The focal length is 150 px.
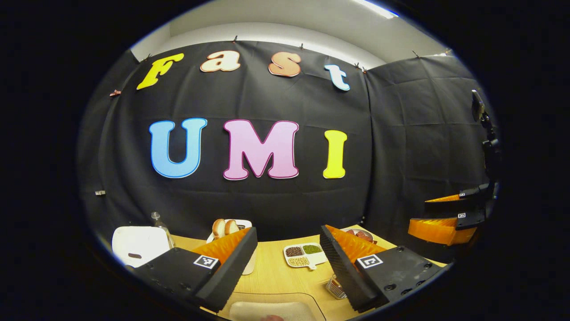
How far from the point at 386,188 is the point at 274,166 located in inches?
29.55

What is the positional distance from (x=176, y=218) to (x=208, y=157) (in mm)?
417

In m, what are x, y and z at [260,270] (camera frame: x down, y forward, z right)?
(0.421, 0.355, -0.086)

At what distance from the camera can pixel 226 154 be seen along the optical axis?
1.992ft

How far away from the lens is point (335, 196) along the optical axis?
2.491ft

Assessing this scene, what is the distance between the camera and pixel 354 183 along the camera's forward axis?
2.614ft

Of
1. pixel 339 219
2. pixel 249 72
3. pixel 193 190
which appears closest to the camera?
pixel 193 190

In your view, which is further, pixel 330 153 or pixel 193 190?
pixel 330 153

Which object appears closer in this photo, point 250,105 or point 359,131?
point 250,105

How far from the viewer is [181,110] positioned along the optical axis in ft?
1.73

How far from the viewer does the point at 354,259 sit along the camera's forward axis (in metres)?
0.07

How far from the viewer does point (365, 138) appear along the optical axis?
32.29 inches

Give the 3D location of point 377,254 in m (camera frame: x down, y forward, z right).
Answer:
(0.068, 0.060, 0.061)

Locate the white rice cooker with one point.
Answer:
[139,244]

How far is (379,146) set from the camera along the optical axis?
2.668 ft

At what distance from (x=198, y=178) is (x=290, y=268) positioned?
22.51 inches

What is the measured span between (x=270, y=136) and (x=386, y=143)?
75.5 centimetres

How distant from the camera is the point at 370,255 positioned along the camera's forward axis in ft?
0.20
